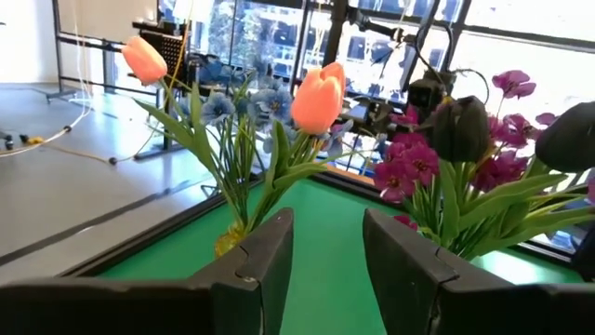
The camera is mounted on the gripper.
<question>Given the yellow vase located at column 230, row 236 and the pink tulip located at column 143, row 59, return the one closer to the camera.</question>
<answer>the pink tulip</answer>
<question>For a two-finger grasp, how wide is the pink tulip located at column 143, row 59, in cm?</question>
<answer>3.1 centimeters</answer>
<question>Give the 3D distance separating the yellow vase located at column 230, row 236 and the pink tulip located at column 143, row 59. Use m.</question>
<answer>0.220 meters</answer>
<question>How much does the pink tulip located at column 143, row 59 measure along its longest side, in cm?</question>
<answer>4.7 centimeters</answer>
